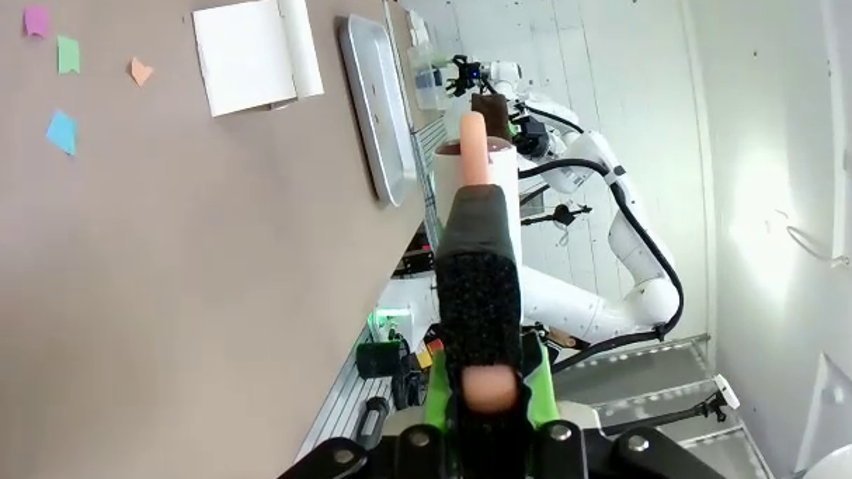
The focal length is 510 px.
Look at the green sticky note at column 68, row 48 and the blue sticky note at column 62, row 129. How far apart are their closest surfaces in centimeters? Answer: 3 centimeters
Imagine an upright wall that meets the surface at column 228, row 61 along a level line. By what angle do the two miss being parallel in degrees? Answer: 42 deg
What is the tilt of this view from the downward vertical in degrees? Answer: 78 deg
